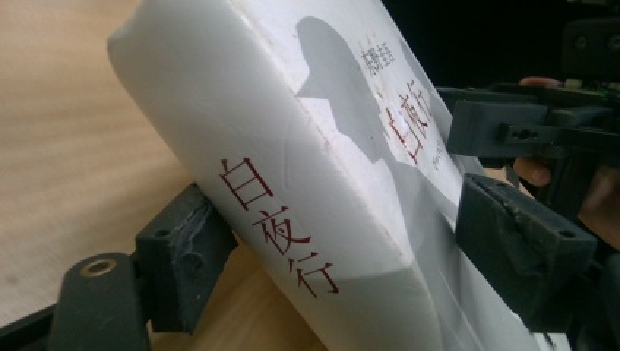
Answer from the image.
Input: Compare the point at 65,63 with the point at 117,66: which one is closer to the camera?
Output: The point at 117,66.
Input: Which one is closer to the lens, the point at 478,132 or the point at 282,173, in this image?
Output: The point at 282,173.
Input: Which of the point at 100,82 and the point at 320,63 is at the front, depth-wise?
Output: The point at 320,63.
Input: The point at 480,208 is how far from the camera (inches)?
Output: About 3.3 inches.
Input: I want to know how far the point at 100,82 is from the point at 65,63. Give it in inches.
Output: About 0.6 inches.
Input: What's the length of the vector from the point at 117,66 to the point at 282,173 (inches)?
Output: About 1.7 inches.
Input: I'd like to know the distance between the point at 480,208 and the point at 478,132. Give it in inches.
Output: About 2.0 inches.
